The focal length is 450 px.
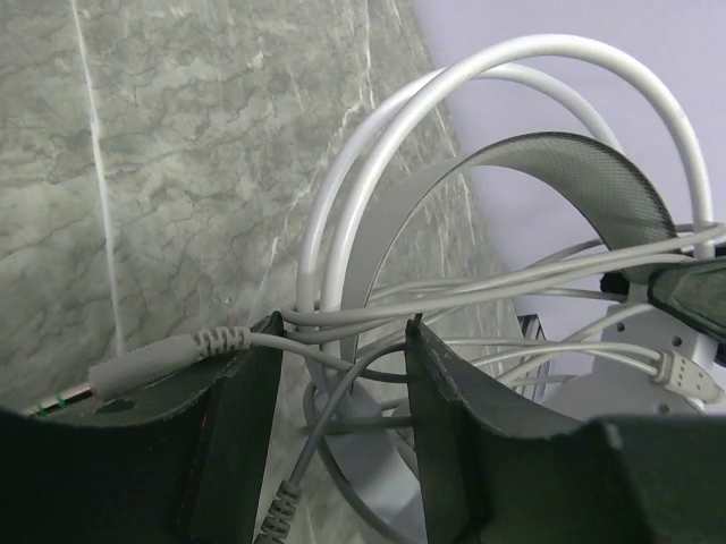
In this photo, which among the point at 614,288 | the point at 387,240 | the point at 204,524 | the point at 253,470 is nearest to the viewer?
the point at 204,524

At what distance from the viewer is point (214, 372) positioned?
0.09 meters

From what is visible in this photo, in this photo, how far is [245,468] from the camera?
0.341 feet

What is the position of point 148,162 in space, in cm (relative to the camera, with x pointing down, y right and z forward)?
(-4.4, -8.4, 17.3)

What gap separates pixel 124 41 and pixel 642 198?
0.695ft

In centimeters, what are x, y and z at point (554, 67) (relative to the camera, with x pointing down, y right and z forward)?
(-23.3, 21.6, 49.3)

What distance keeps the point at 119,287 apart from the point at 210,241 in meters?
0.04

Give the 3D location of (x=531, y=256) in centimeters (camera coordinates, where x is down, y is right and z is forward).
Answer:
(-2.4, 22.7, 59.3)

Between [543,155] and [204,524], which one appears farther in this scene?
[543,155]

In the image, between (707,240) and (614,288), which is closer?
(707,240)

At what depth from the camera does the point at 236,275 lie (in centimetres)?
19.9

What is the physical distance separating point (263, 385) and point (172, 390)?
38 millimetres

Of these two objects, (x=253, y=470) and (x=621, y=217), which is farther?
(x=621, y=217)

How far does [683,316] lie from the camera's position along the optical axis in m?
0.17

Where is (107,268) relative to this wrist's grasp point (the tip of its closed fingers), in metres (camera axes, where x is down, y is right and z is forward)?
(-0.020, -0.082, 0.003)

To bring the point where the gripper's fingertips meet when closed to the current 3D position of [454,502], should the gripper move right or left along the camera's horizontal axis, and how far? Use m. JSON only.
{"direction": "right", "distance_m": 0.021}

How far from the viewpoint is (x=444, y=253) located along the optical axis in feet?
1.31

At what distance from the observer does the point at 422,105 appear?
12.4 cm

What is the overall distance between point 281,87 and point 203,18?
0.175 feet

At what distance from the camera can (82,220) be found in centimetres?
14.8

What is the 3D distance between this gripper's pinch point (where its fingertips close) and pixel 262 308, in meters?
0.07

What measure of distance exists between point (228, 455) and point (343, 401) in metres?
0.05

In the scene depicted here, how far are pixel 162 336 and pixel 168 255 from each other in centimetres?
3.1

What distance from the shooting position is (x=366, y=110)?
0.33 m

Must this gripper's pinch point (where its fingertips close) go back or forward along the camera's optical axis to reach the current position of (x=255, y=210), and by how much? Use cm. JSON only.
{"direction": "forward", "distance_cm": 6.7}

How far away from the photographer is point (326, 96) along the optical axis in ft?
0.95

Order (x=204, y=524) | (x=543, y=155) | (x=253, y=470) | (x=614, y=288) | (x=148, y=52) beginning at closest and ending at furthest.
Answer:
(x=204, y=524), (x=253, y=470), (x=543, y=155), (x=148, y=52), (x=614, y=288)
